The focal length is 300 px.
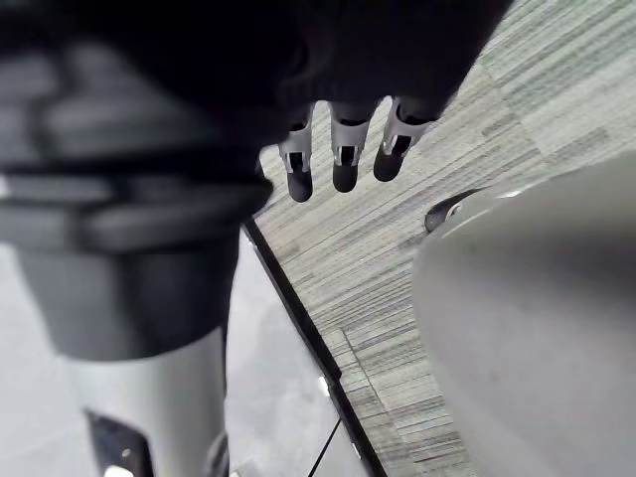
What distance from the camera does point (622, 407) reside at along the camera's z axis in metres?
0.144

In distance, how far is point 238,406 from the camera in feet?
1.542

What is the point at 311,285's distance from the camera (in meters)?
0.703

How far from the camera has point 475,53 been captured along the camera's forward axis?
6.0 centimetres

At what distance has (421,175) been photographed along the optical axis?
1.902 feet

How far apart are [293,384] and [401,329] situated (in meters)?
0.248

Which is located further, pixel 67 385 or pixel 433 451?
pixel 433 451

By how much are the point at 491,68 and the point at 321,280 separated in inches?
20.13

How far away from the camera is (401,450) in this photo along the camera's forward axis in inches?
25.66

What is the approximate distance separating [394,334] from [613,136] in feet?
1.630

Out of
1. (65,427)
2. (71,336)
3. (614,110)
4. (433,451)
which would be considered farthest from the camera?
(433,451)

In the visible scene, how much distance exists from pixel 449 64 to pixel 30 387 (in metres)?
0.417

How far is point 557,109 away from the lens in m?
0.486

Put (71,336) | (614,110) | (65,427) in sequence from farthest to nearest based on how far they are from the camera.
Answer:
(614,110)
(65,427)
(71,336)

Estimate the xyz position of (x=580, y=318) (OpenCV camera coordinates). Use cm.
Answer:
(14.9, 3.7, 16.3)

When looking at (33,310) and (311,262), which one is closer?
(33,310)

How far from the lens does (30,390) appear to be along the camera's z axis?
290 millimetres

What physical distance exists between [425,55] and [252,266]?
65.2cm

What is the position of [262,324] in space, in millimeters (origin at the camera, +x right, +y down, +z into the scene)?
(-95, 152, 613)

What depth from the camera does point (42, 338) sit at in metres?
0.319

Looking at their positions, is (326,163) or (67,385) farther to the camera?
(326,163)

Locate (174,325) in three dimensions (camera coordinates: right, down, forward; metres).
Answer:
(-0.022, 0.013, 0.050)

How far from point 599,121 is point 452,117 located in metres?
0.218
